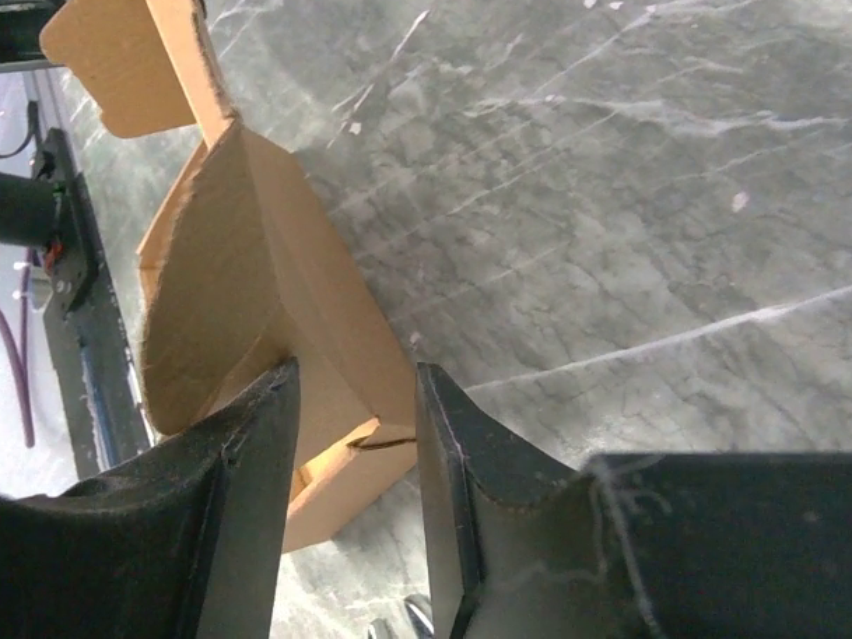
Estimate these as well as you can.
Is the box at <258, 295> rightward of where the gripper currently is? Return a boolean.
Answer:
false
